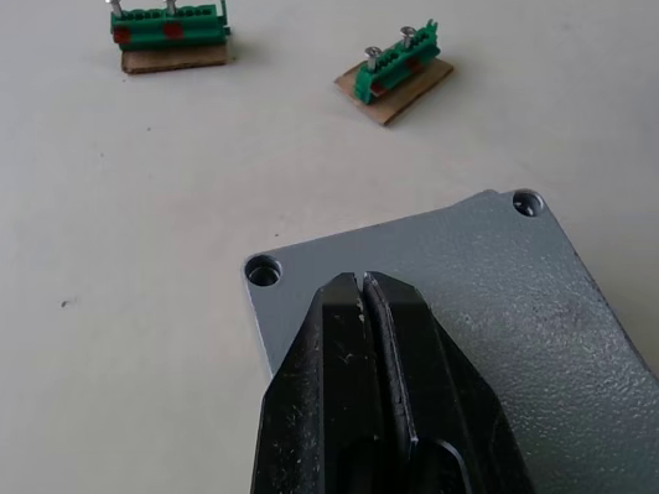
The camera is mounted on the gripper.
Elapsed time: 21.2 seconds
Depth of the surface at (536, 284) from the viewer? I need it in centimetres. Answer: 11
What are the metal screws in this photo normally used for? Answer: Fastening things together
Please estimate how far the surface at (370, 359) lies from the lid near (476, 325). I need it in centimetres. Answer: 5
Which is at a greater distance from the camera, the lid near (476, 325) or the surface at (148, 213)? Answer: surface at (148, 213)
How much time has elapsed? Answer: The elapsed time is 21.2 seconds.
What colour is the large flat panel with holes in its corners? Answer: Grey
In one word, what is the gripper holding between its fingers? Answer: Nothing
